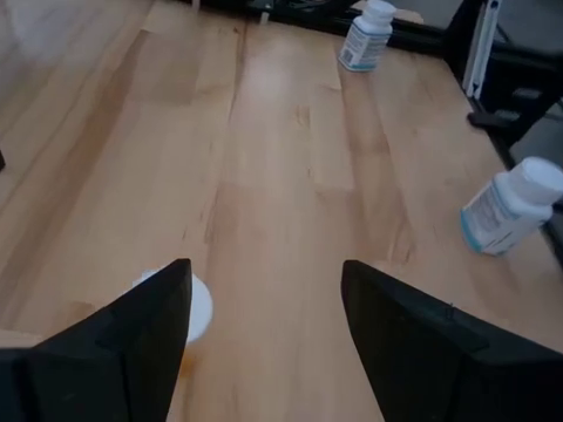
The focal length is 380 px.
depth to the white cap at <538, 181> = 29.9 cm
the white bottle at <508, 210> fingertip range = 30.2 cm
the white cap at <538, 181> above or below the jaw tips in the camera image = above
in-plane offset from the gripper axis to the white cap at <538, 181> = 22.8 cm to the right, then 2.2 cm down
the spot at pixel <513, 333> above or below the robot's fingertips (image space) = below
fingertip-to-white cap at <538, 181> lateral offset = 22.8 cm to the right
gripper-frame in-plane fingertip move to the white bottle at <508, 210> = 21.7 cm to the right, then 5.0 cm down
